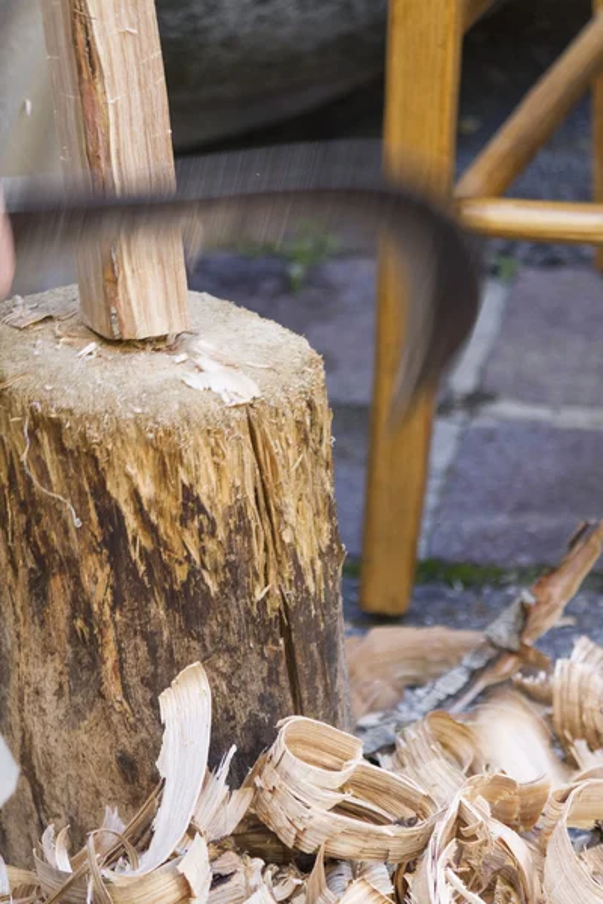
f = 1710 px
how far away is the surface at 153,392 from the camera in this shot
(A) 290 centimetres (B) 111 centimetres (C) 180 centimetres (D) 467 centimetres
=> (B)
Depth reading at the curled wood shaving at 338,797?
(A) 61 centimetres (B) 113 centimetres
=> (B)
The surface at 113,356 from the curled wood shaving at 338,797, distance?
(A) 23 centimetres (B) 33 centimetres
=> (B)
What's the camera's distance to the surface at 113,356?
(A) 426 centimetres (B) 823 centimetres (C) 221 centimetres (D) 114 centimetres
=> (D)
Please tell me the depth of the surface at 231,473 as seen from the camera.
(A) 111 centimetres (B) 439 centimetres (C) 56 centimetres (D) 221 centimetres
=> (A)
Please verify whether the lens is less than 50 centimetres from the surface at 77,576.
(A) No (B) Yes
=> (A)
